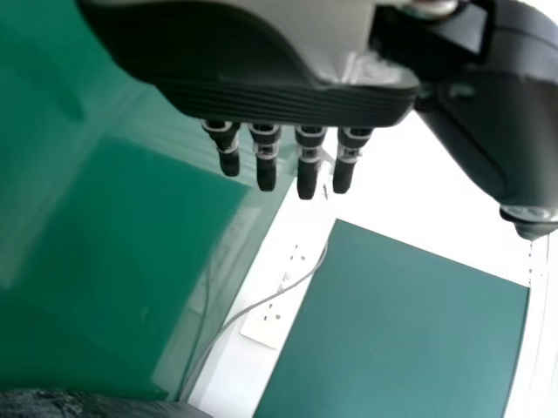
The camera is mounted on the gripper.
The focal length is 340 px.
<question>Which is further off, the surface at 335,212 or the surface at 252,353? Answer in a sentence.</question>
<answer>Measured from the camera, the farther of the surface at 335,212 and the surface at 252,353 is the surface at 335,212.</answer>
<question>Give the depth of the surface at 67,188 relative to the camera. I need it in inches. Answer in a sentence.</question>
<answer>Relative to the camera, the surface at 67,188 sits at a depth of 7.1 in.</answer>
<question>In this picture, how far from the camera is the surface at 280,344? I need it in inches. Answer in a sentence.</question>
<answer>The surface at 280,344 has a depth from the camera of 21.4 in.</answer>
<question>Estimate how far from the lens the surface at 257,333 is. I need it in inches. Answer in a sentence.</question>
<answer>The surface at 257,333 is at a depth of 21.4 in.</answer>
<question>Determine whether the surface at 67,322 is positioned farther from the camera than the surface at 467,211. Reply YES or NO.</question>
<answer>NO</answer>
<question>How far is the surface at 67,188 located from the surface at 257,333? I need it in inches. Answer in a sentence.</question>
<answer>A straight line from the surface at 67,188 to the surface at 257,333 would be 17.2 in long.</answer>
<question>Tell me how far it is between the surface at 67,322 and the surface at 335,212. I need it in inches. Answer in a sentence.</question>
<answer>The actual distance between the surface at 67,322 and the surface at 335,212 is close to 20.4 in.</answer>
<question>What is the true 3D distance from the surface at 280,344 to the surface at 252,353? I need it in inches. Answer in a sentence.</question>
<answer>A string stretched from the surface at 280,344 to the surface at 252,353 would measure 1.9 in.</answer>
